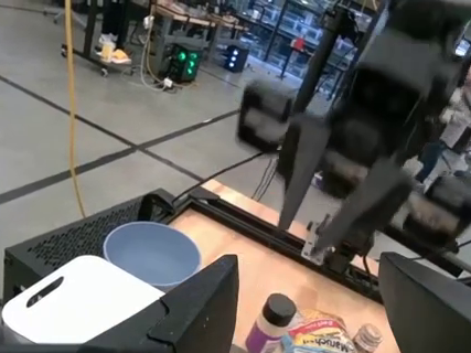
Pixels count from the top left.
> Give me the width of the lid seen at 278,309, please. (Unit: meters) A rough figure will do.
About 0.04 meters
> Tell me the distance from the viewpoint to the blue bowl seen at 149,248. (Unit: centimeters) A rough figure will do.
About 60 centimeters
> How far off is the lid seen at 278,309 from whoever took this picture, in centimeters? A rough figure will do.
About 49 centimeters
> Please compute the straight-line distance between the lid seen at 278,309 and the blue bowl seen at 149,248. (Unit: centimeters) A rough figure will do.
About 25 centimeters
